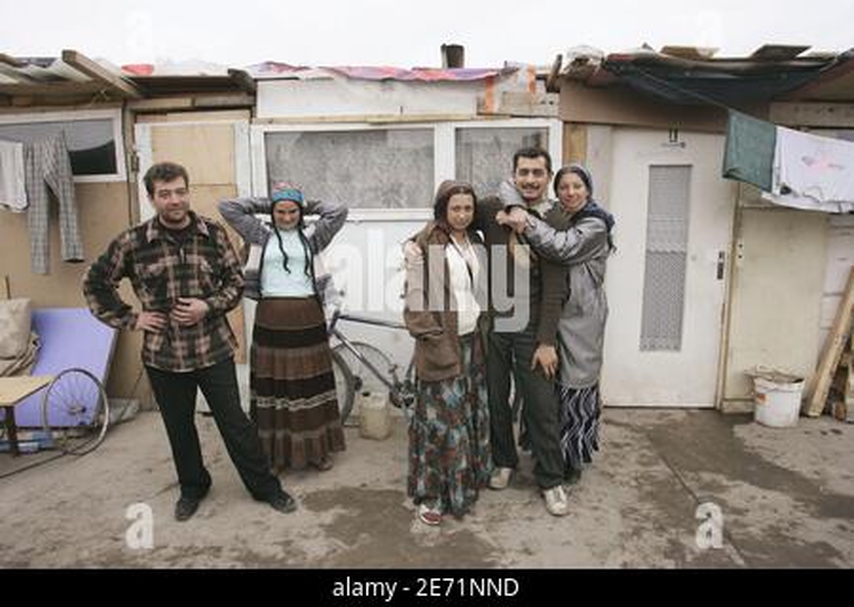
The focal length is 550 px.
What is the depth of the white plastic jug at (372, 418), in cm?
439.8
